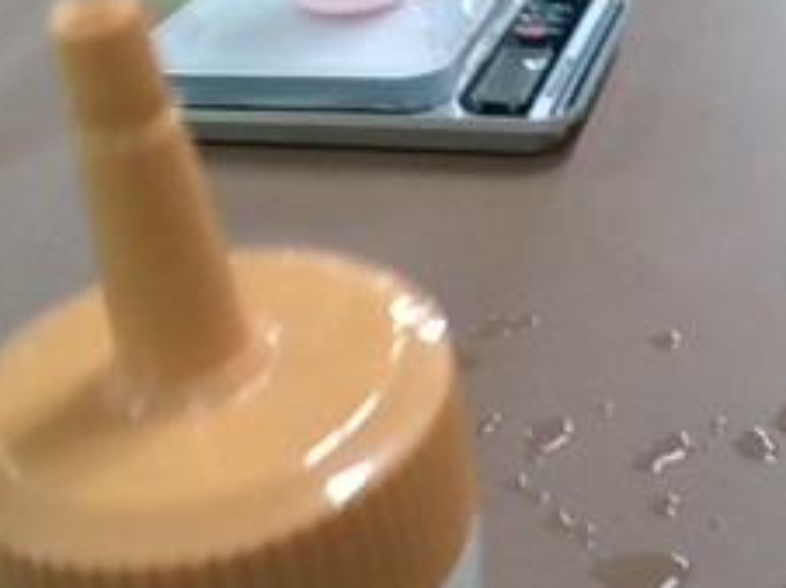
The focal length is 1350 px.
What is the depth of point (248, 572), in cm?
11.7
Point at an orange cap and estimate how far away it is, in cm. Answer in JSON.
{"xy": [206, 474], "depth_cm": 12.0}
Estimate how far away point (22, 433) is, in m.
0.13
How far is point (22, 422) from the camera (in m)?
0.13
